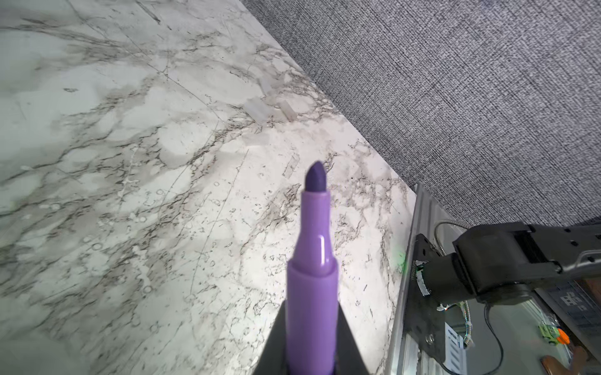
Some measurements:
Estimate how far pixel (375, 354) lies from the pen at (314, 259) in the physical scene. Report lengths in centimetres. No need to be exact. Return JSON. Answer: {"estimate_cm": 25}
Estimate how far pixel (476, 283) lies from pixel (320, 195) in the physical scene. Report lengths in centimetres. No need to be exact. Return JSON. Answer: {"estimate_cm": 32}
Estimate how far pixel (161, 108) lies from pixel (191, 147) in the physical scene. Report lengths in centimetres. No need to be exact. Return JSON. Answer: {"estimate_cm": 6}
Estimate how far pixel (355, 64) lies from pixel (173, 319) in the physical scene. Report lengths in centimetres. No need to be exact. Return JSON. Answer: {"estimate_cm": 59}
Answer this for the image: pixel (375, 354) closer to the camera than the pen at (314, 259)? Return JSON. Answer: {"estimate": false}
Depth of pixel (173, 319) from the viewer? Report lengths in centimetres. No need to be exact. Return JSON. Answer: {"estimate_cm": 16}
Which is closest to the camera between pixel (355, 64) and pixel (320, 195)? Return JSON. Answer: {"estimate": "pixel (320, 195)"}
